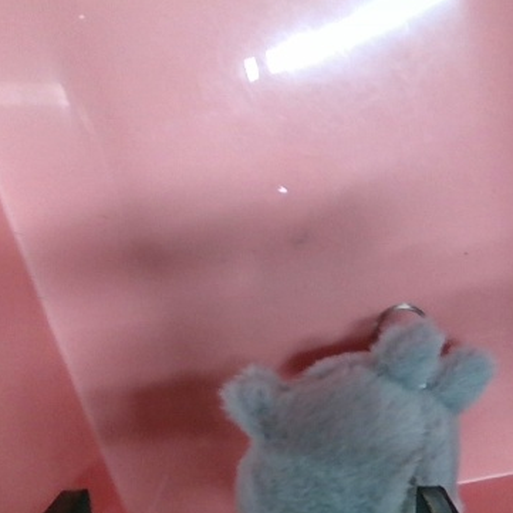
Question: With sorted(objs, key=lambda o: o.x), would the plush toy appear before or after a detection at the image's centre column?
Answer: after

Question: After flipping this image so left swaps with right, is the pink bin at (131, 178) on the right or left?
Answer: right

